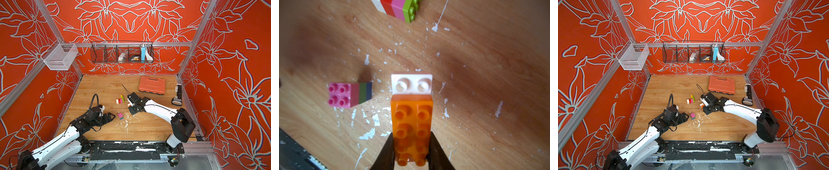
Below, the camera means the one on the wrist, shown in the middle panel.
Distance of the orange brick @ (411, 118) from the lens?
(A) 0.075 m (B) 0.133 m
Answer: A
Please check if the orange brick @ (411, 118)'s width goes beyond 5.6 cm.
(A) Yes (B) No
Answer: B
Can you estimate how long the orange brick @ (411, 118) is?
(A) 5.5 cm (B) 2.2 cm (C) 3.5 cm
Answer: A
